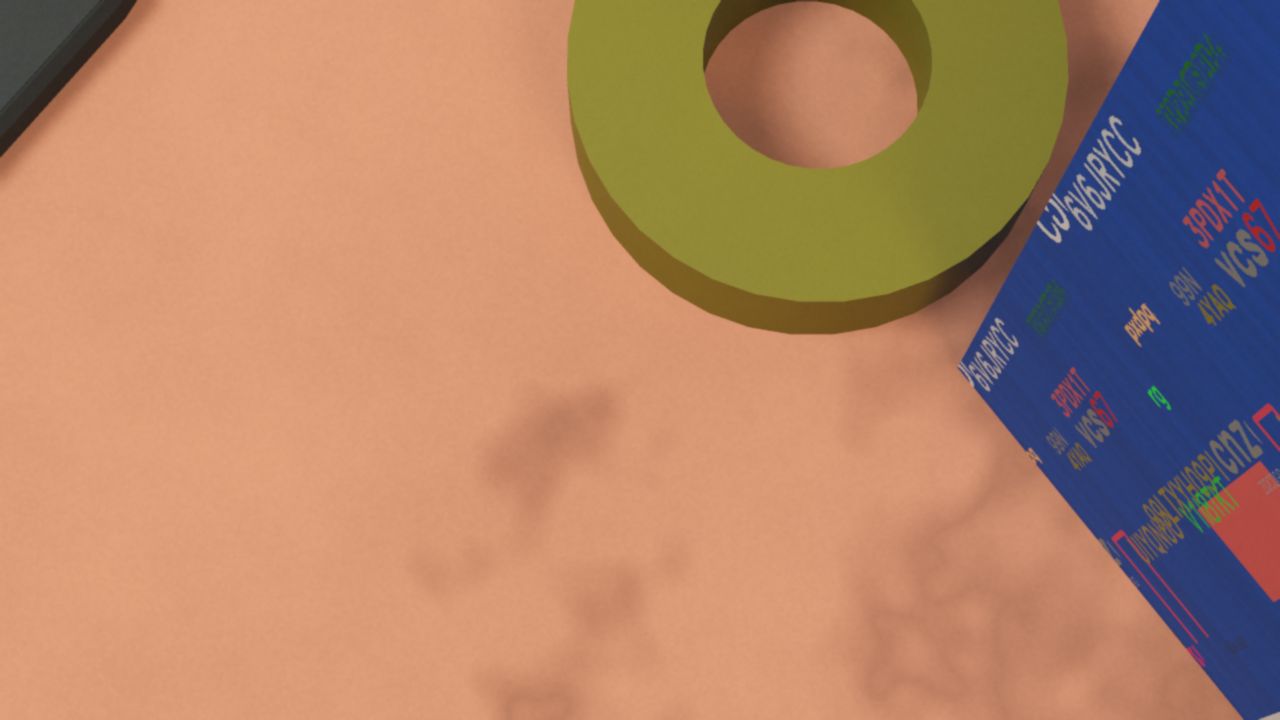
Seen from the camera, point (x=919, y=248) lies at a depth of 13 inches.
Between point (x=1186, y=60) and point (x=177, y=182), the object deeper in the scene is point (x=177, y=182).
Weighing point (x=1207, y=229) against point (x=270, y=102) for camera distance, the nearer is point (x=1207, y=229).
